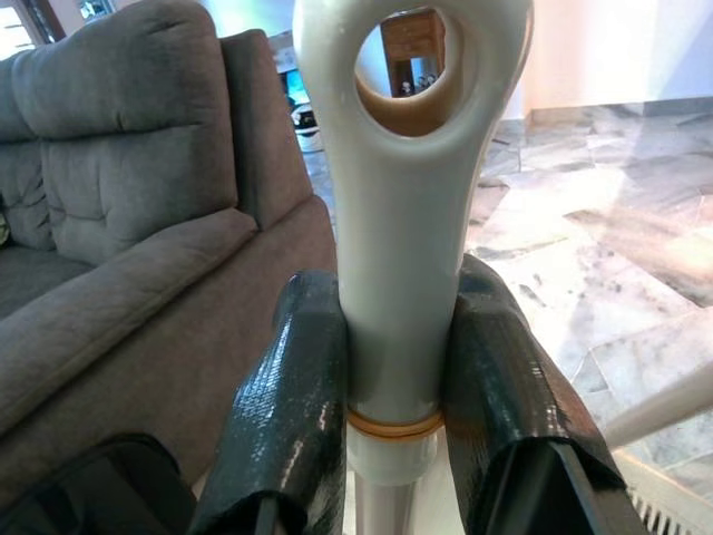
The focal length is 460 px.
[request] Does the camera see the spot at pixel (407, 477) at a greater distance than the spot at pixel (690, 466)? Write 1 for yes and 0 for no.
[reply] 0
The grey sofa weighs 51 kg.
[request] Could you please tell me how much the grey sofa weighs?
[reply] 51 kg
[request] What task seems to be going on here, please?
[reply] Gripping a pale handle
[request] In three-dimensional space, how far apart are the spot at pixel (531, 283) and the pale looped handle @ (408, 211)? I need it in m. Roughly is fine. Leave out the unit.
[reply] 1.33
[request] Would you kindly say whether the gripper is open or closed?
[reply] The gripper is closed around an object.
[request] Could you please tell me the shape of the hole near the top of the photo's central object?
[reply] The hole is oval.
